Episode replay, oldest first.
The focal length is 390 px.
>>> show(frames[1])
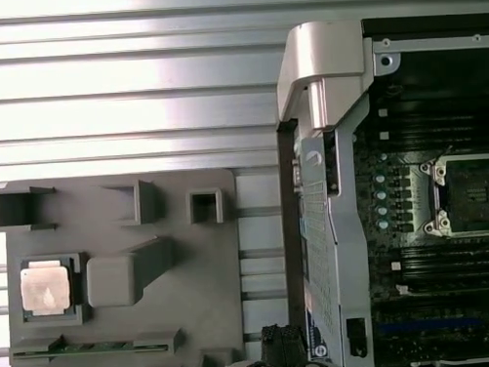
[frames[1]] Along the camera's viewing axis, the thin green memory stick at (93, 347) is 13.8 inches out.
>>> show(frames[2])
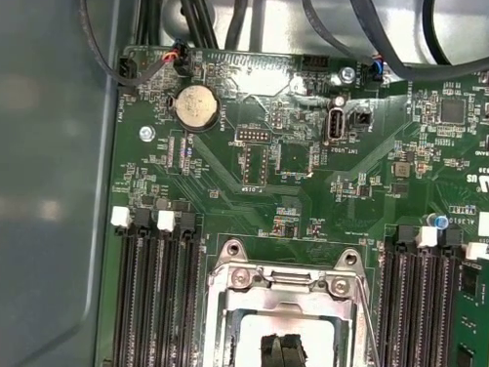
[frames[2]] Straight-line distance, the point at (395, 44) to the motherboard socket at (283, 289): 5.4 inches.
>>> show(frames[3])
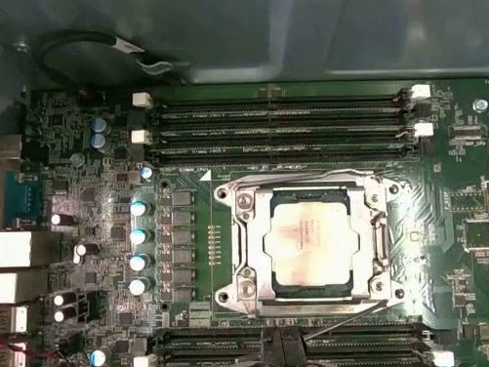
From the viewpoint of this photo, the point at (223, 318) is 8.1 inches away.
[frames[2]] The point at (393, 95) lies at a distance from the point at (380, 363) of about 5.0 inches.
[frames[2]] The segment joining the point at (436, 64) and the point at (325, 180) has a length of 3.1 inches.
